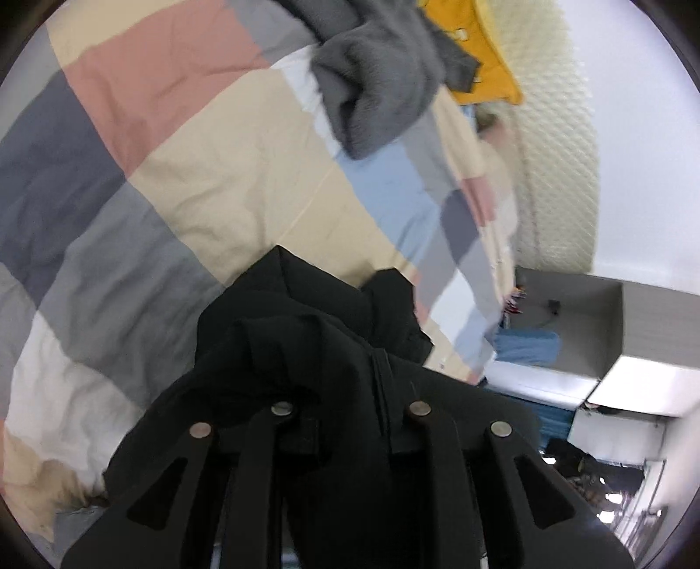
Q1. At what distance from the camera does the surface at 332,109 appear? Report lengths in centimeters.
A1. 30.6

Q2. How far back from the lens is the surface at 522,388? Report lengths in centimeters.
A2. 155.0

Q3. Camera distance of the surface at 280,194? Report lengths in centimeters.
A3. 28.5

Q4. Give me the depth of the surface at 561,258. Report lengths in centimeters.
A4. 105.8

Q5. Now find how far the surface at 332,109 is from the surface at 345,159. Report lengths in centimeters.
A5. 7.7

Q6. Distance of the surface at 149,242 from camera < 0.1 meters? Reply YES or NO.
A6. NO

